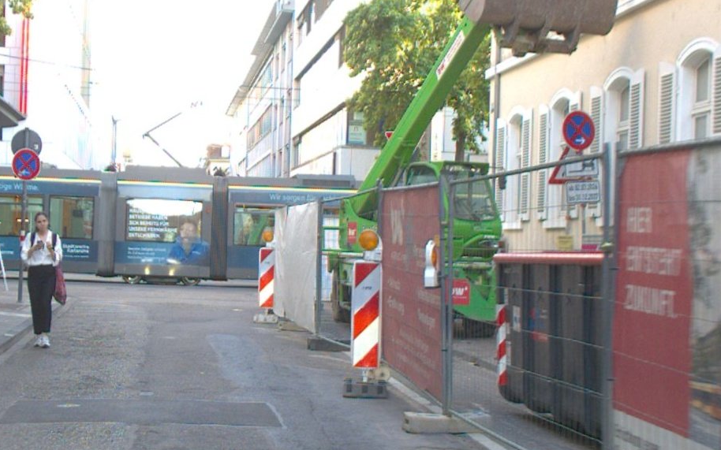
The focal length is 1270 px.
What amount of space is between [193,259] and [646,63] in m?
21.8

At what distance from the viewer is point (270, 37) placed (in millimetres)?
79393

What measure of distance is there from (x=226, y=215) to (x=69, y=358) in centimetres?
2440

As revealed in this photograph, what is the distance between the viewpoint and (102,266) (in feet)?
126

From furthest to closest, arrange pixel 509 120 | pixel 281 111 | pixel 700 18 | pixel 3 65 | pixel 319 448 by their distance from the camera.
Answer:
pixel 281 111
pixel 3 65
pixel 509 120
pixel 700 18
pixel 319 448

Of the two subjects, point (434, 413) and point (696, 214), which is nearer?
point (696, 214)

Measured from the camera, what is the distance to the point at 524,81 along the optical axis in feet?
83.9

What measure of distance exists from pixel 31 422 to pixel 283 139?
6110cm

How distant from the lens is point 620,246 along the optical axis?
6.99m

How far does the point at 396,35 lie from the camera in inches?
1715

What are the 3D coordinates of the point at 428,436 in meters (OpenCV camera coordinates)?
(0.53, 1.59, 10.14)

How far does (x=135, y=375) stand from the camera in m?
13.1

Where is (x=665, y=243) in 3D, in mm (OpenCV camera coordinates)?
(1485, 90, 6460)

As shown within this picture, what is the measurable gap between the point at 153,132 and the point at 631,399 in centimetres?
3392

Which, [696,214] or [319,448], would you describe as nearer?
[696,214]

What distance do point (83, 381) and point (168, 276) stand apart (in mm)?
26359

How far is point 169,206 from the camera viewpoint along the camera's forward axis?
38.7 m

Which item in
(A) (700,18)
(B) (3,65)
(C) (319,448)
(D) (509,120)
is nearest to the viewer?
(C) (319,448)

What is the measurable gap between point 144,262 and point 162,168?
289 centimetres

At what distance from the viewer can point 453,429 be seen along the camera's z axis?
10.4 m

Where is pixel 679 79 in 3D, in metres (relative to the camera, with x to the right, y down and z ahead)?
(4.29, -1.88, 17.92)

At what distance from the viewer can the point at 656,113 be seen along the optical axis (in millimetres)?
18774

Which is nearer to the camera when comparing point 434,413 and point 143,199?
point 434,413
